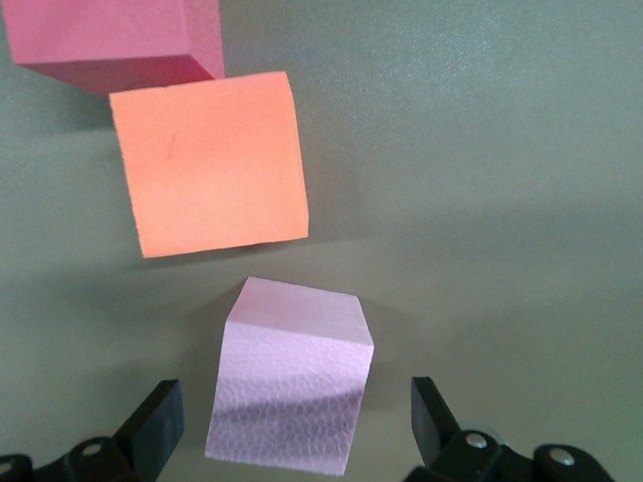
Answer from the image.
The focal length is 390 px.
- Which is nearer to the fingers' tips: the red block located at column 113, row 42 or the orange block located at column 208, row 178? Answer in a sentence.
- Considering the red block located at column 113, row 42 and the orange block located at column 208, row 178, the one nearest the gripper tips turns out to be the orange block.
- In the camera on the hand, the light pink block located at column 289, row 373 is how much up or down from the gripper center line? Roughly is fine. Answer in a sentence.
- The up/down move of the end effector in its own frame that lines it up with the light pink block located at column 289, row 373 is 10 mm up.
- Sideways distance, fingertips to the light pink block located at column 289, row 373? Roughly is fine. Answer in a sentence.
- The left/right displacement of the light pink block located at column 289, row 373 relative to the tool tip is 3 mm left.
